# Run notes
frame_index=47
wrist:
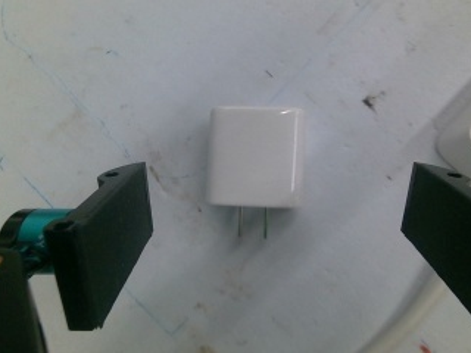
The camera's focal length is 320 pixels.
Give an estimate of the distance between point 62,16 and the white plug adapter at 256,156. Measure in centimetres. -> 15.5 centimetres.
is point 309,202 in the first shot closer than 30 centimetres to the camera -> Yes.
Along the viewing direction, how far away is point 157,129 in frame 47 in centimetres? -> 18.6 centimetres.
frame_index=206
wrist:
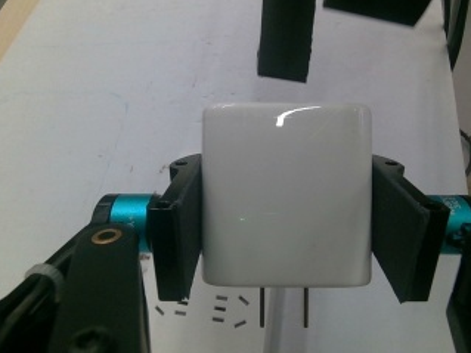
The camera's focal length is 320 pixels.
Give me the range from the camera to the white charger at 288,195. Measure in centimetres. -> 7.7 centimetres.
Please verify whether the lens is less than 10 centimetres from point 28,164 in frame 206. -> No.
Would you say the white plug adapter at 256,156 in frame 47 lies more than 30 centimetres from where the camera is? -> No.
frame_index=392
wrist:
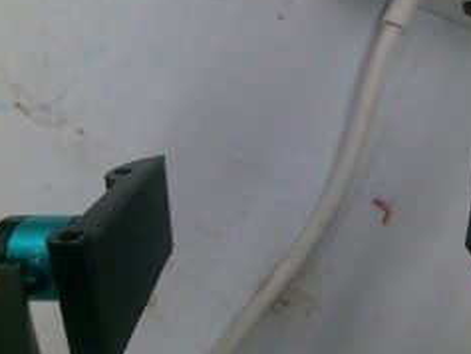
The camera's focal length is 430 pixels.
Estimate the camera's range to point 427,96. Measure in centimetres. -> 16.9 centimetres.
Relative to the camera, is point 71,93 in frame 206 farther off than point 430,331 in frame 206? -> Yes.
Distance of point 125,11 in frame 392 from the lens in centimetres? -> 20.6 centimetres.
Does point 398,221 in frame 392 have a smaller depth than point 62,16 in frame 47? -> Yes.
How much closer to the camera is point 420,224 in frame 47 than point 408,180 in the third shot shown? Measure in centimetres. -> 7.3 centimetres.
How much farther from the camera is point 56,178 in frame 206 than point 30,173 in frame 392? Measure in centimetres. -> 9.6 centimetres.
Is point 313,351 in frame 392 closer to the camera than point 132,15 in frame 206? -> Yes.
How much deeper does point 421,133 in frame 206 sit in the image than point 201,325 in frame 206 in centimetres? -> 5.1 centimetres.
